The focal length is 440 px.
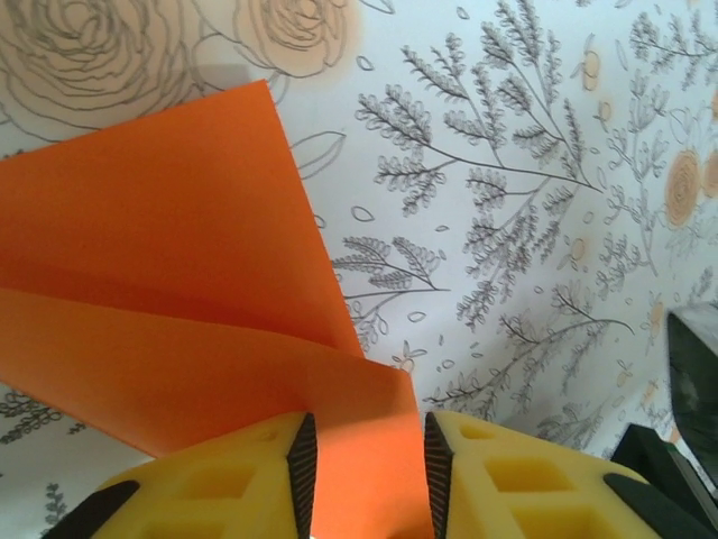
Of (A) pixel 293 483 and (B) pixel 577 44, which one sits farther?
(B) pixel 577 44

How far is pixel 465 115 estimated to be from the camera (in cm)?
12.9

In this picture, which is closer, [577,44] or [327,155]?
[327,155]

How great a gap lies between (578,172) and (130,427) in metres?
0.168

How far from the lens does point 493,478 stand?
0.069 m

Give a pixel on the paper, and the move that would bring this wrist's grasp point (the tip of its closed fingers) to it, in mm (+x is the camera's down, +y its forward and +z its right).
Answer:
(168, 259), offset (-36, -6, -41)

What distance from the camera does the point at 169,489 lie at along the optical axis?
0.063 meters

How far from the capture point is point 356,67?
4.18 inches

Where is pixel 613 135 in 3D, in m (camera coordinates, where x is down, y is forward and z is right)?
(-0.055, 0.177, 0.102)

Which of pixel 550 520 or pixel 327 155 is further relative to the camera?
pixel 327 155

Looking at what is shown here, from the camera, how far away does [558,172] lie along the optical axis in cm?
16.0

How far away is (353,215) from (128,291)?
5.5cm

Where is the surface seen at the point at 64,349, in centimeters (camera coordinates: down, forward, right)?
(1.4, 7.8, -5.4)

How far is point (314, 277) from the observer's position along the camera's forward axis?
4.27 inches

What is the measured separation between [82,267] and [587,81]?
0.172 metres

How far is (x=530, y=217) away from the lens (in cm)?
15.5

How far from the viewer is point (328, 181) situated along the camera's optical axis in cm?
10.7

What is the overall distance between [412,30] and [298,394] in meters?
0.097
